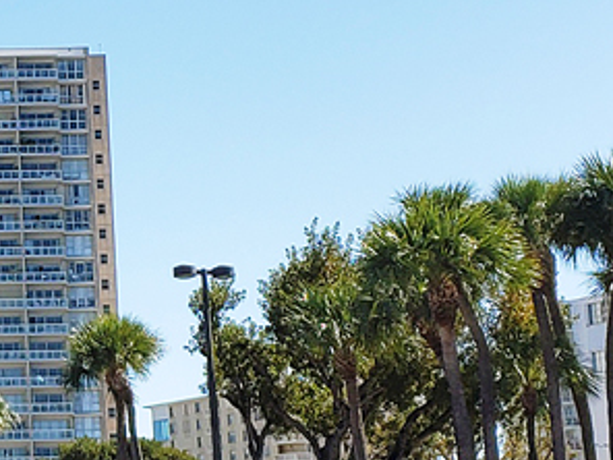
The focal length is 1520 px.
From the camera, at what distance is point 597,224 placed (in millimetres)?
44984

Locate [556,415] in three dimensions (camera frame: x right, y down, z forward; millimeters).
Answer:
(7078, 5306, 45033)

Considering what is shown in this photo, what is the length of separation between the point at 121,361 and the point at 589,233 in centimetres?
1823

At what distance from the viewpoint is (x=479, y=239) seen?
40546mm

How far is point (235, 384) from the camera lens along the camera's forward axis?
6097 centimetres

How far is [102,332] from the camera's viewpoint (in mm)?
54586

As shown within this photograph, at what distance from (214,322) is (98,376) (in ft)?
21.6

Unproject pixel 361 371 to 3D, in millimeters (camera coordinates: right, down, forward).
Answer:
(1866, 4940, 53820)

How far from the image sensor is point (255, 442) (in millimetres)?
63526

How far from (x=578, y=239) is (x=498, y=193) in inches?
104

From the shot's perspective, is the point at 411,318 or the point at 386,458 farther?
the point at 386,458

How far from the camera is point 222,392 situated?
205ft

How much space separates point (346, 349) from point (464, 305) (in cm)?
511

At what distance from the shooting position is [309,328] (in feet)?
149

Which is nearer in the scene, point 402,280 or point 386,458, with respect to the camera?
point 402,280

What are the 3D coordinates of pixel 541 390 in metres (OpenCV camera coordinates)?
(8.22, 5.66, 55.42)

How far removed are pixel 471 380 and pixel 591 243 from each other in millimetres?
8346

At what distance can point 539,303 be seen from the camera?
4512cm

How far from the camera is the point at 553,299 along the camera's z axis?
45652mm

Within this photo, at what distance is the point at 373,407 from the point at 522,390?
566cm
